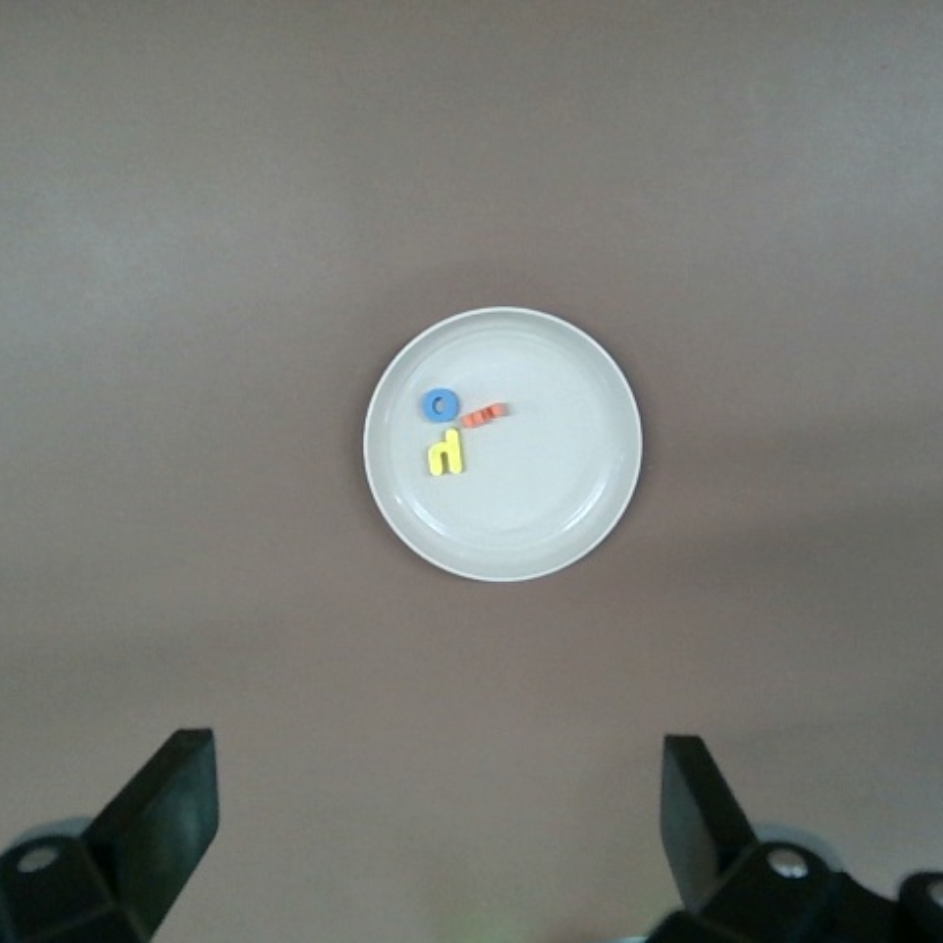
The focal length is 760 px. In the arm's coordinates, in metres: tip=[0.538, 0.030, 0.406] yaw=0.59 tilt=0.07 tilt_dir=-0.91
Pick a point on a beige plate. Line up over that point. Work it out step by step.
Beige plate: pixel (551, 472)
Spot straight below the gripper: (472, 455)
Error right in the picture ~ 0.058 m
Error up in the picture ~ -0.014 m
Picture right, in the arm's axes = (cos(yaw), sin(yaw)) = (cos(0.59), sin(0.59)) = (0.831, 0.556)
Picture up, in the arm's axes = (-sin(yaw), cos(yaw)) = (-0.556, 0.831)
Move = error right * picture right + error up * picture up = 0.058 * (0.831, 0.556) + (-0.014) * (-0.556, 0.831) = (0.056, 0.021) m
Goal = tip + move = (0.538, 0.030) + (0.056, 0.021) = (0.594, 0.051) m
Distance to move = sqrt(0.056**2 + 0.021**2) = 0.060 m
Lined up already (within 0.02 m)? 0.060 >= 0.02, so no
